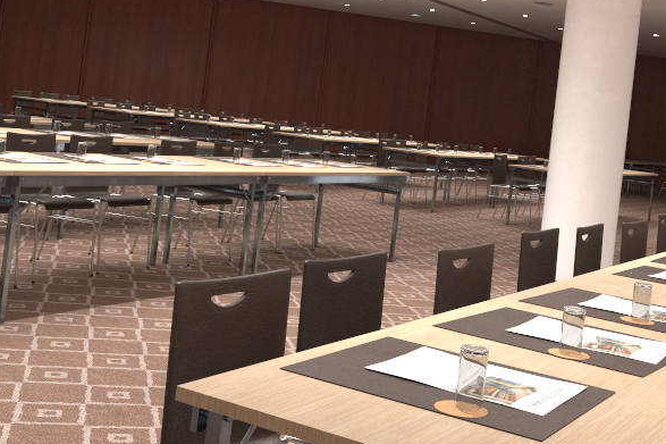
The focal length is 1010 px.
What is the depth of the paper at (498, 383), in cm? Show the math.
Endpoints: (366, 367), (586, 388)
True size ≈ 47.3 cm
Apparent size = √((586 - 366)² + (388 - 367)²) = 221 px
Depth = focal length × true size / apparent size = 1010 × 47.3 / 221 = 216.2 cm
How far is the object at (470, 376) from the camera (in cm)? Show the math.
Endpoints: (473, 344), (470, 416)
True size ≈ 13.8 cm
Apparent size = √((473 - 470)² + (416 - 344)²) = 72 px
Depth = focal length × true size / apparent size = 1010 × 13.8 / 72 = 193.6 cm
